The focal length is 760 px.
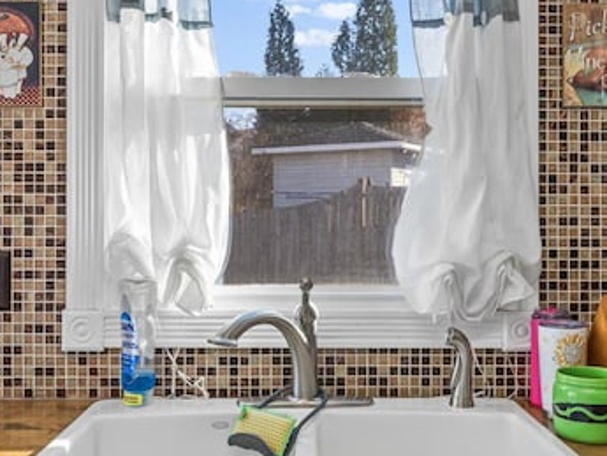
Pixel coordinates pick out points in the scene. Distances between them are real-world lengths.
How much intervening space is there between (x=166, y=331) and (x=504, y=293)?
77 centimetres

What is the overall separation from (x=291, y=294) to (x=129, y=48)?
67 cm

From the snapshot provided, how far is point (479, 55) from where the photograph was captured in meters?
1.68

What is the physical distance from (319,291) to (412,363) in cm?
27

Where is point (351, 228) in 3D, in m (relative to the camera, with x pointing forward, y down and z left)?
(1.84, 0.00, -0.12)

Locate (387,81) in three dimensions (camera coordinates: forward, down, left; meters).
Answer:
(1.83, -0.35, -0.20)

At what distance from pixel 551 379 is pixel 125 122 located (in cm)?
108

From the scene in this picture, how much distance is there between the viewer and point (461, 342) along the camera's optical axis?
160 centimetres

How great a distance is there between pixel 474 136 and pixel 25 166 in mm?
1023

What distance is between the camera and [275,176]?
1845 millimetres

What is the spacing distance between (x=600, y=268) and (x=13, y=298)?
1361 millimetres

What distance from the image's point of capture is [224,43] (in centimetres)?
185

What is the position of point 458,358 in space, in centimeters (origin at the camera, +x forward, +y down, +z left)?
(163, 28, -33)

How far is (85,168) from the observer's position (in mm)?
1750

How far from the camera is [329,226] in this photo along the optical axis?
6.04 feet

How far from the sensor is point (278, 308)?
178 centimetres

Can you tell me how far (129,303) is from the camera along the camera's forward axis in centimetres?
170

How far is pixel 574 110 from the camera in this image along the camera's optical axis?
175cm
